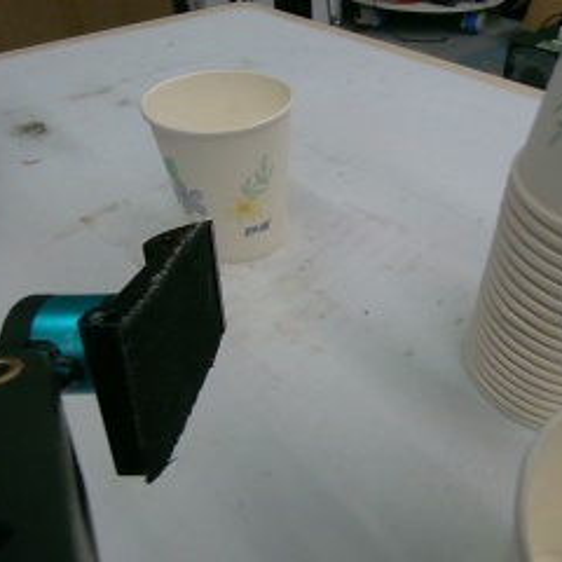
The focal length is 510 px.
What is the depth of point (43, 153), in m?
0.358
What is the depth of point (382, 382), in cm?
21.8
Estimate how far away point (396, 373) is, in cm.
22.2
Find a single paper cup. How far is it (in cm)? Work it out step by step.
Position in the image: (223, 160)
Edges: (165, 166), (289, 166)
Span in the image = 289 − 165 = 124 px
True span ≈ 6.0 cm
Distance = focal length × true span ÷ span in the image = 510 × 6.0 ÷ 124 = 24.7 cm
